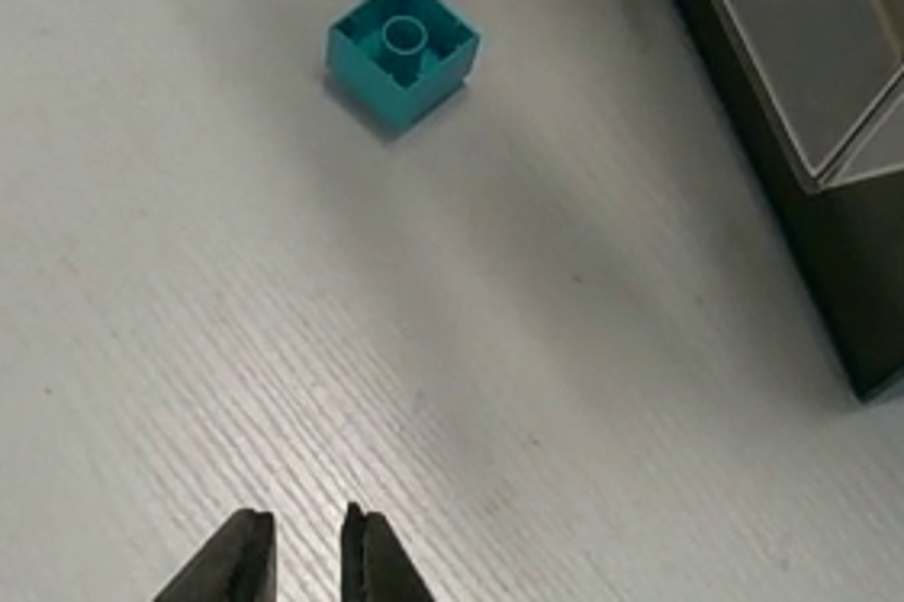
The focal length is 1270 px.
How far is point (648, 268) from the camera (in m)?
0.369
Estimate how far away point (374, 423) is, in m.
0.345
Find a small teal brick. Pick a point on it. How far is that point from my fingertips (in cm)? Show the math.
Where the fingertips would meet: pixel (307, 542), depth ≈ 14.9 cm
Small teal brick: pixel (400, 53), depth ≈ 36.3 cm
Ahead = object depth − fingertip depth = 36.3 − 14.9 = 21.4 cm
Right of the fingertips ≈ 1.8 cm
Down from the fingertips ≈ -11.7 cm
Straight-line distance = √(ahead² + right² + down²) = √(21.4² + 1.8² + (-11.7)²) = 24.5 cm
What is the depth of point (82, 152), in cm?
36.6
